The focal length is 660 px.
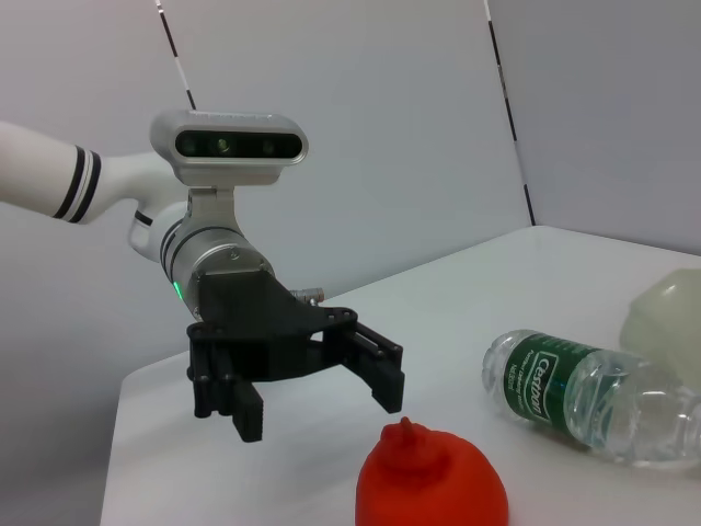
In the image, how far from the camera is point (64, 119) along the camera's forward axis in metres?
0.772

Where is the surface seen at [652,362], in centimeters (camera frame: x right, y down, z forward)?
(17.0, 5.7, 38.7)

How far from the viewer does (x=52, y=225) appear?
789 millimetres

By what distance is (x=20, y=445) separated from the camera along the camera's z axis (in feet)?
2.724

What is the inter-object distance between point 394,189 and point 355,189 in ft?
0.181

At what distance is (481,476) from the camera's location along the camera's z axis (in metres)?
0.358

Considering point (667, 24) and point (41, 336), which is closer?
point (667, 24)

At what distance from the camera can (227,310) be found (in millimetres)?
343

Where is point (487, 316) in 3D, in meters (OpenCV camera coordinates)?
(0.132, 0.052, 0.673)

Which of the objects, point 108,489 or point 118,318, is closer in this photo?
point 108,489

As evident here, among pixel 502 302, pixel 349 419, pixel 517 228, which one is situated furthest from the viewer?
pixel 517 228

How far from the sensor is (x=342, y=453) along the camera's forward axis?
49.6cm

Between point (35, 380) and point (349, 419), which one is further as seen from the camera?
point (35, 380)

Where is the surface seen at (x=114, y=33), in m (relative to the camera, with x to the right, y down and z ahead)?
(-0.280, -0.266, 0.770)

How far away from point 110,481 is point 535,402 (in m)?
0.359

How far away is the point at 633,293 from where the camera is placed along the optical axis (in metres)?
0.627

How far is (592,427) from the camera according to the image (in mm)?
388

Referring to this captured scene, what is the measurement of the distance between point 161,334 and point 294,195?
0.815 feet

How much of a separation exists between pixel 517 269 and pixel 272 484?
42.4 cm

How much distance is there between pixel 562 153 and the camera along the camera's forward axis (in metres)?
0.837

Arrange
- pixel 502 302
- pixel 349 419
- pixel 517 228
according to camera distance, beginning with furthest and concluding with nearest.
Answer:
pixel 517 228 > pixel 502 302 > pixel 349 419

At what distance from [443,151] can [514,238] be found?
154 millimetres

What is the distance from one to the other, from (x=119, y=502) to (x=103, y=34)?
52.3 cm
